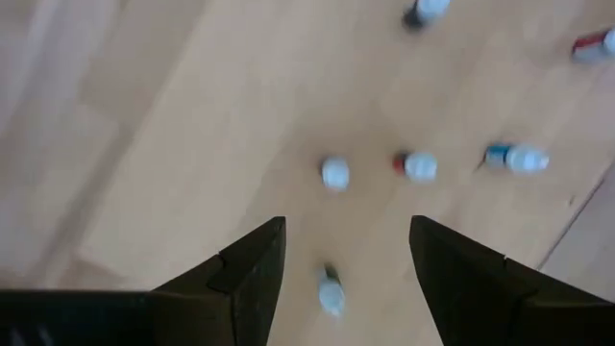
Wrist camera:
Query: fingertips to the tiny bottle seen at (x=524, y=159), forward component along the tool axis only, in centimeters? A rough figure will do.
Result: 11
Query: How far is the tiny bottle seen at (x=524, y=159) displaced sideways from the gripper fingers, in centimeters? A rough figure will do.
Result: right 14
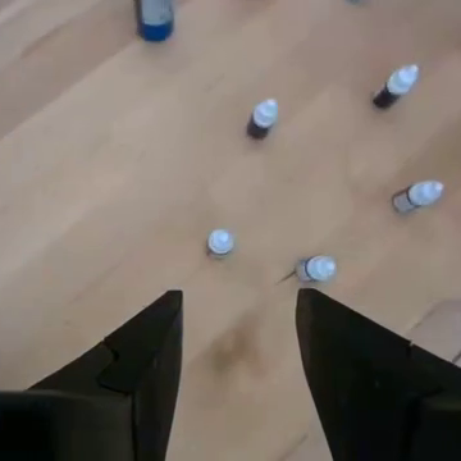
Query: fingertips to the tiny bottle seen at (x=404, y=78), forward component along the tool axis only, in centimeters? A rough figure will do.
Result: 25
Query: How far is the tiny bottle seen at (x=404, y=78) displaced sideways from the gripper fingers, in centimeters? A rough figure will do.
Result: right 16
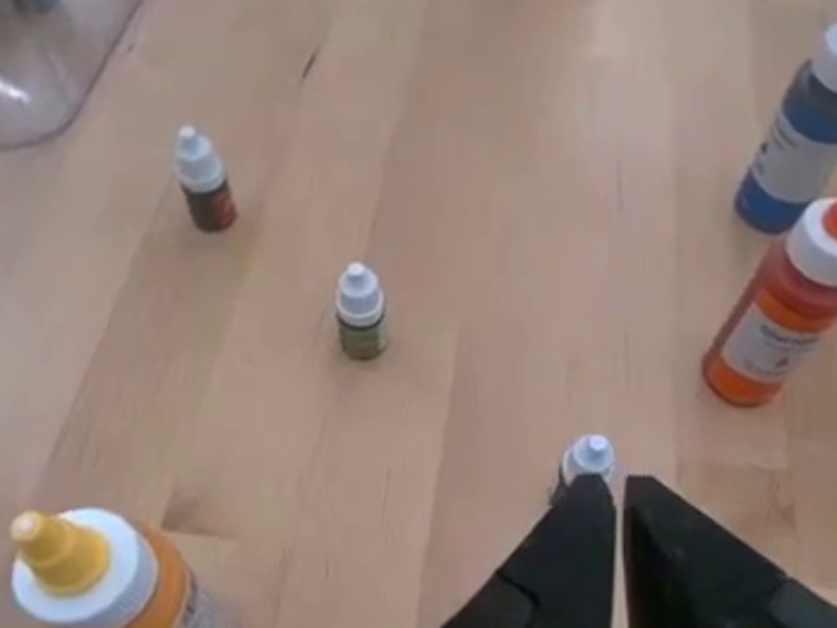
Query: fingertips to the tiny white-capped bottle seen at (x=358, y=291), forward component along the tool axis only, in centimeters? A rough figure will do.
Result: 19
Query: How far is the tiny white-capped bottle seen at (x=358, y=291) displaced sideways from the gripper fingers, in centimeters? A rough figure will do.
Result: left 7
